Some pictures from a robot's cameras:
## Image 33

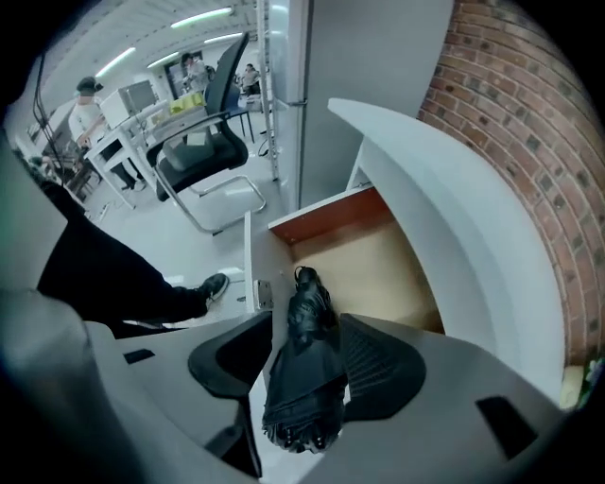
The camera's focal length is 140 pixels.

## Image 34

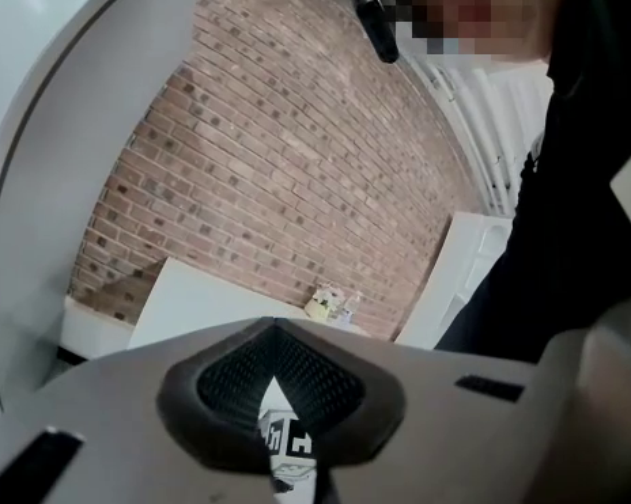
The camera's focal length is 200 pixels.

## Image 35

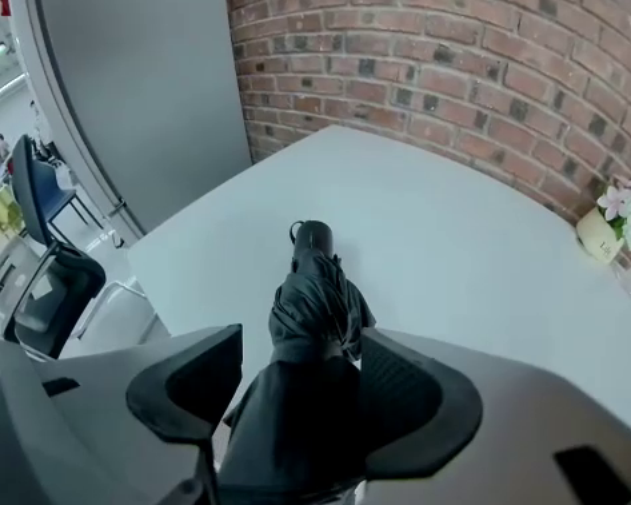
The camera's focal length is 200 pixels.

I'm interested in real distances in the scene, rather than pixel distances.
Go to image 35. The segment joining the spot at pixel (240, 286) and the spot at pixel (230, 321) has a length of four centimetres.
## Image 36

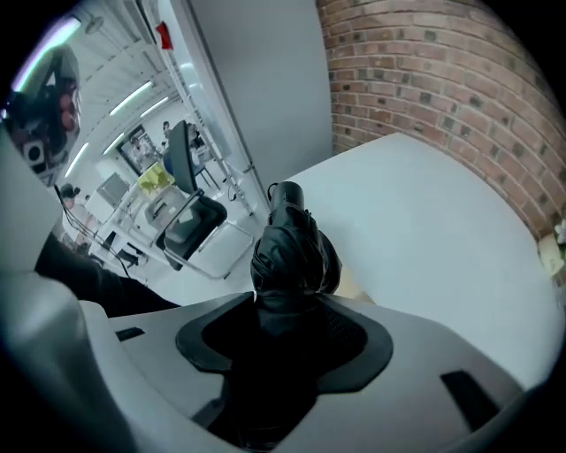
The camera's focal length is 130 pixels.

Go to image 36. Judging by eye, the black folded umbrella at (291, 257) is ten centimetres from the camera.
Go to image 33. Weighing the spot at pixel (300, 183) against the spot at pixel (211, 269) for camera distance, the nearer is the spot at pixel (300, 183).
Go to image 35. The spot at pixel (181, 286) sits twenty-one centimetres from the camera.
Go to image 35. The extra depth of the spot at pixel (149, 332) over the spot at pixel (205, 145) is twenty-eight centimetres.
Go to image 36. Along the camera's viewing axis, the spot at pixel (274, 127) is forty-seven centimetres out.
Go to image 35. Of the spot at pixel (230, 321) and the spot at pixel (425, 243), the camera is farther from the spot at pixel (425, 243).
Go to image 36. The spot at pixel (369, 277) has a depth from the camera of fifteen centimetres.
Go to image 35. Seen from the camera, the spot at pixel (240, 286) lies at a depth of twenty-two centimetres.
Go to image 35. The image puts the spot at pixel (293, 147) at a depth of forty-three centimetres.
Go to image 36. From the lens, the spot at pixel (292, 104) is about forty-four centimetres away.
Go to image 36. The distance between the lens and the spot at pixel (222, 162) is ninety-one centimetres.
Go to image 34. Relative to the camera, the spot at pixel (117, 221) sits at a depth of fifty-five centimetres.
